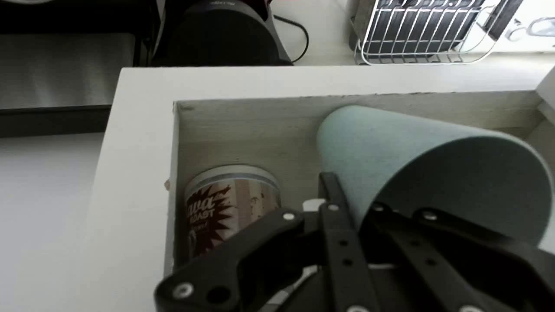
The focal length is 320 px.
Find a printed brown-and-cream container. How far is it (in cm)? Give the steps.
Position in the image: (232, 208)
Endpoints: (186, 224), (268, 172)
Apparent span = sqrt((268 - 186)^2 + (224 - 172)^2) = 97 px
Real span ≈ 8.3 cm
Depth = focal length * real span / apparent span = 320 * 8.3 / 97 = 27.4 cm
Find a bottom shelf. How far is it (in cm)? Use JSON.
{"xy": [260, 139], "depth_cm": 25.9}
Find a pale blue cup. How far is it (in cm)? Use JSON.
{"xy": [368, 142], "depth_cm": 15.7}
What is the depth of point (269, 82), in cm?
24.0
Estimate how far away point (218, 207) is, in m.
0.254
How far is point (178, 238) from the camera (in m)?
0.278
